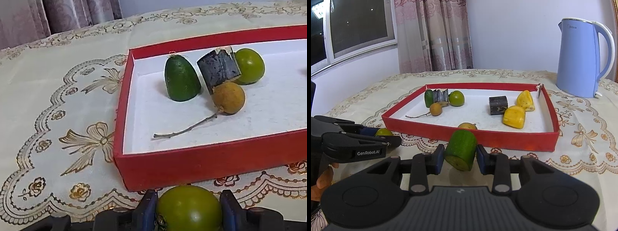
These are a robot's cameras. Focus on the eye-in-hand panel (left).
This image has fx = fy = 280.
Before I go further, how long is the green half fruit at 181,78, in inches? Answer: Looks like 1.8 in.
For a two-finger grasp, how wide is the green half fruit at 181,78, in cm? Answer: I'd estimate 3.0 cm.
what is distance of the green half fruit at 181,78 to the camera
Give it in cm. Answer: I'd say 25.8 cm.
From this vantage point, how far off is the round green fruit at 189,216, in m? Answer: Looks like 0.130 m.
